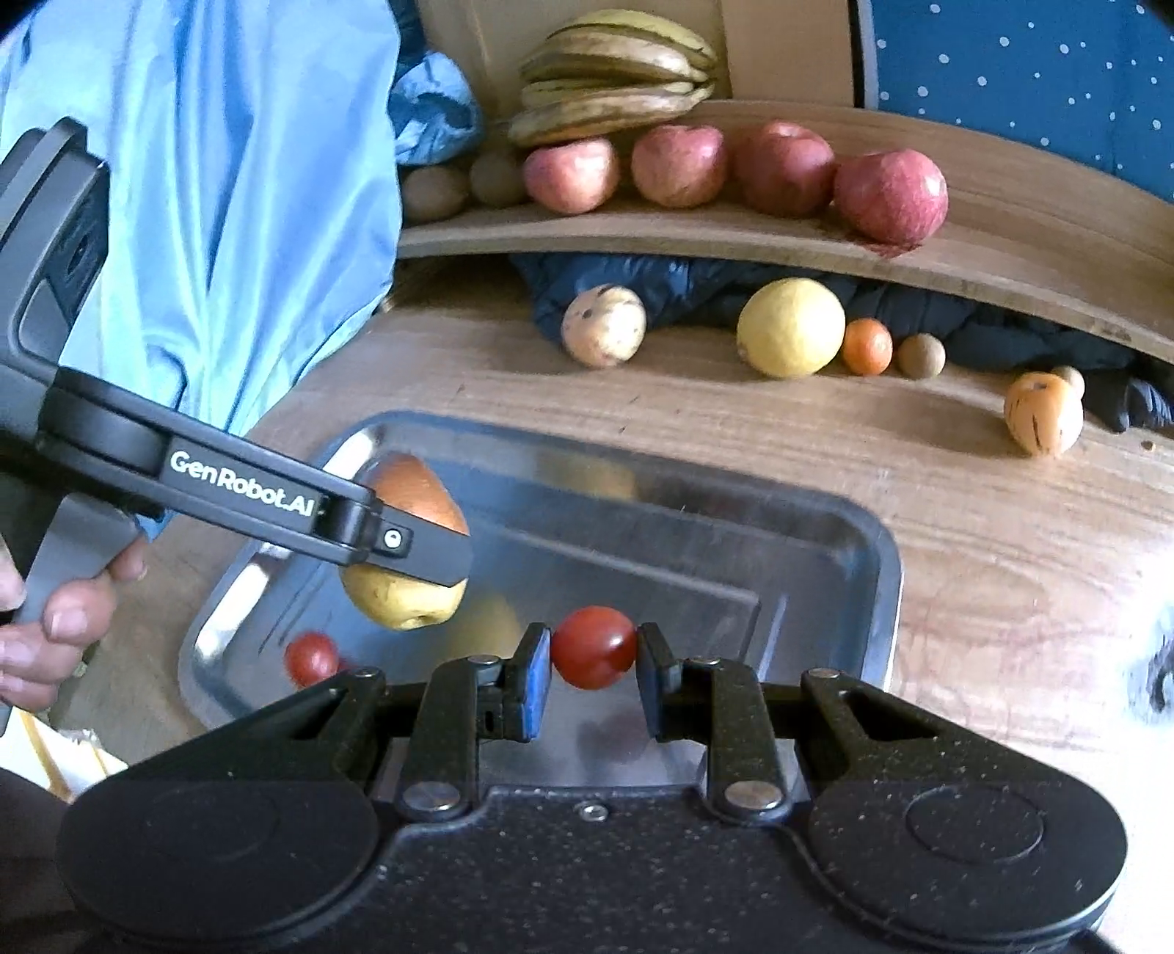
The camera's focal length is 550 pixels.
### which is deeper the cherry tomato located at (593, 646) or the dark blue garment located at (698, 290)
dark blue garment

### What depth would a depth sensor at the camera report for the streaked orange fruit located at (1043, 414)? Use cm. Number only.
20.2

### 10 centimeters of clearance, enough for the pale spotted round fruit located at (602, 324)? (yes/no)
yes

